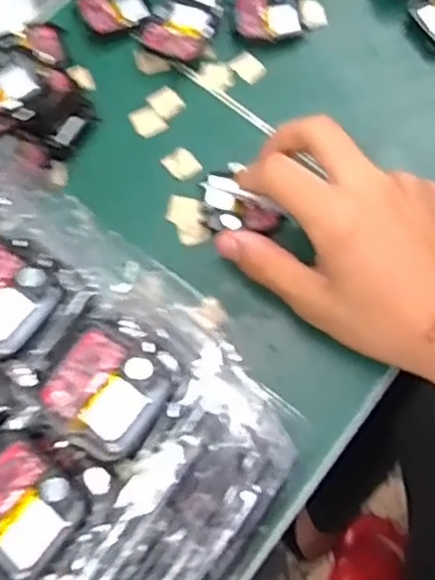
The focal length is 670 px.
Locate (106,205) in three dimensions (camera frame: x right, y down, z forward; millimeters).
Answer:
(-62, -49, 382)

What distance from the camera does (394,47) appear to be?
39.6 cm

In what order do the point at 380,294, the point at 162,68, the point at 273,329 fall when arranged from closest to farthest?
1. the point at 380,294
2. the point at 273,329
3. the point at 162,68

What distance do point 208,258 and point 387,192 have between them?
0.108 m

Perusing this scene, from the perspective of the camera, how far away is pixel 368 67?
0.399 m

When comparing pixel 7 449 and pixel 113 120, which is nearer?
pixel 7 449

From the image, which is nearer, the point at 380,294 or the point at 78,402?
the point at 78,402

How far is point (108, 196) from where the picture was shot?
1.258 ft

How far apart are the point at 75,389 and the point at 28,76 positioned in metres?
0.195

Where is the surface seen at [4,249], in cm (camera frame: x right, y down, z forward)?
(-8.2, -1.8, 27.0)

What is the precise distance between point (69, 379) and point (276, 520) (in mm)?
130

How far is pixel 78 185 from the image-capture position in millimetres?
386

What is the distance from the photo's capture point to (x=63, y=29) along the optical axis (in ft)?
1.336

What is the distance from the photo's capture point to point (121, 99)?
397mm

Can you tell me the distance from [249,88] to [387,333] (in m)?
0.176

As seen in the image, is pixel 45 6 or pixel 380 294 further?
pixel 45 6

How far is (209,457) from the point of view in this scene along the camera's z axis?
26.3cm

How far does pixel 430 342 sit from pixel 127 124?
8.30 inches

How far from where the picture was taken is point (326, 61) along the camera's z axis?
1.319 feet

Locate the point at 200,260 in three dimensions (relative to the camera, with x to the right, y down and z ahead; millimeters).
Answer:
(-9, -18, 373)

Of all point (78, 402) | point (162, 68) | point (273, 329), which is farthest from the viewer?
point (162, 68)

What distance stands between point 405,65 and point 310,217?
0.493 ft

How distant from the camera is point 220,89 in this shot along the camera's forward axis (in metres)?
0.396
